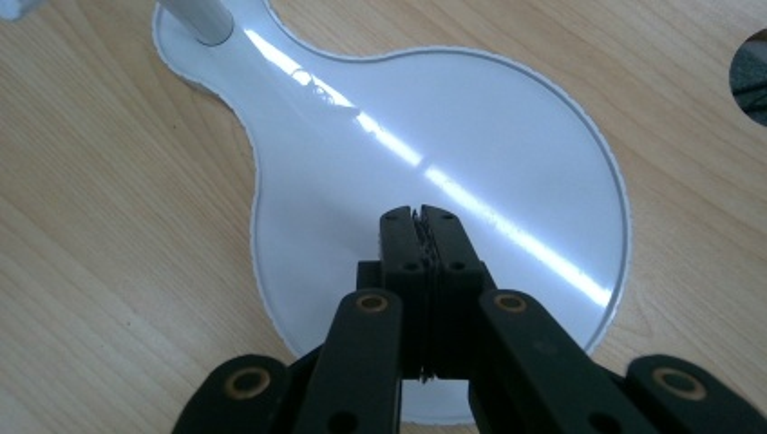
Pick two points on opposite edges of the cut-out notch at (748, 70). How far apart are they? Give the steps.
Real size ≈ 3.5 cm
Opposite edges: (748, 38), (748, 114)
Size in pixels = 114 − 38 = 76 px
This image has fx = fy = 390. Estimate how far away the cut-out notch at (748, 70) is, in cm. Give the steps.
Depth = focal length × real size / size in pixels = 390 × 3.5 / 76 = 18.0 cm
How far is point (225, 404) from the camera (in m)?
0.05
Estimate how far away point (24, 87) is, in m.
0.20
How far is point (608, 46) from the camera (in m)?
0.19
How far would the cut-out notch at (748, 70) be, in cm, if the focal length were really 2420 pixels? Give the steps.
Depth = focal length × real size / size in pixels = 2420 × 3.5 / 76 = 111.4 cm
